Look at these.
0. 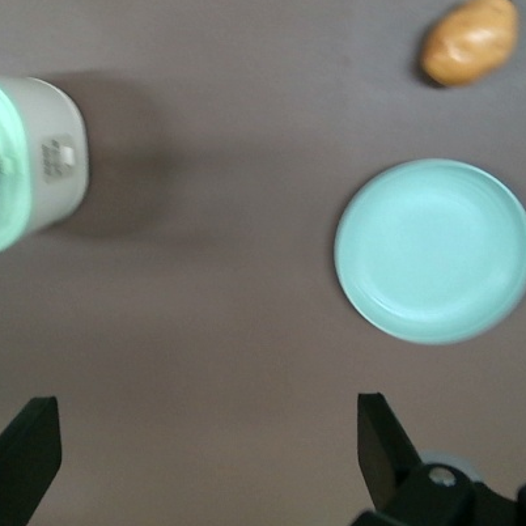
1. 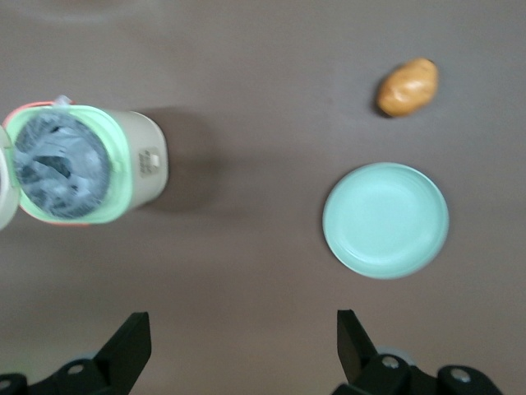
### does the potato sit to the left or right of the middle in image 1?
right

